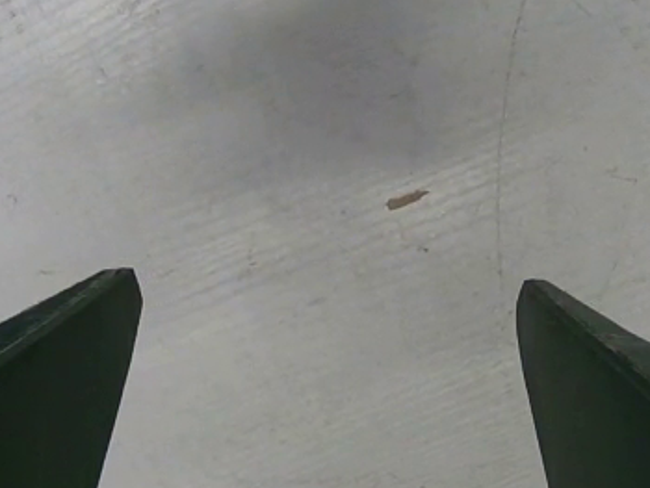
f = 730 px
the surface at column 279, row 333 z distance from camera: 233 mm
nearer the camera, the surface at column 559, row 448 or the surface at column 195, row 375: The surface at column 559, row 448
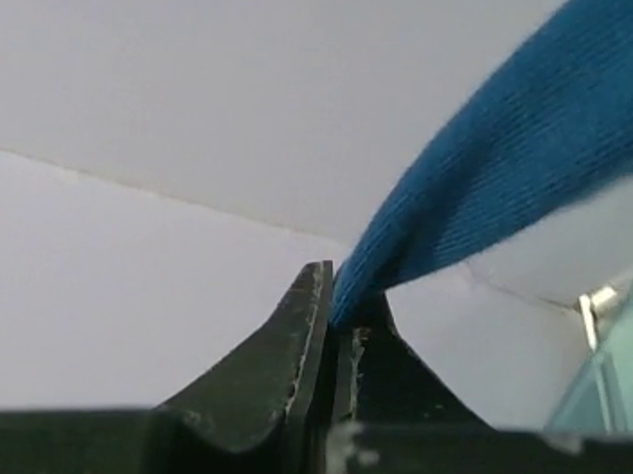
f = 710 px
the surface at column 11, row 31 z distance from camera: 412 mm
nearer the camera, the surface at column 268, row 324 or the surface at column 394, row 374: The surface at column 394, row 374
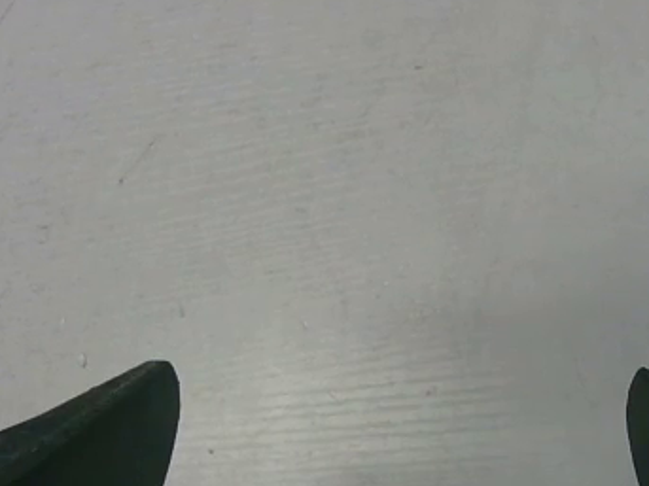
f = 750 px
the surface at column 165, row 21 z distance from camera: 310 mm
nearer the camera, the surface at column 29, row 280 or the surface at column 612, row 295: The surface at column 612, row 295
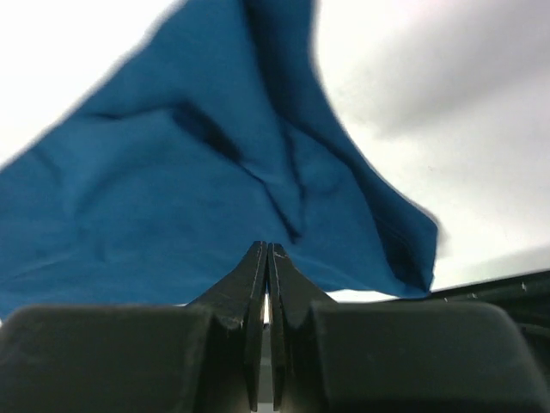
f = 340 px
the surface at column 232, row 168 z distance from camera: 199 mm
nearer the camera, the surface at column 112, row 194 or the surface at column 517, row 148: The surface at column 517, row 148
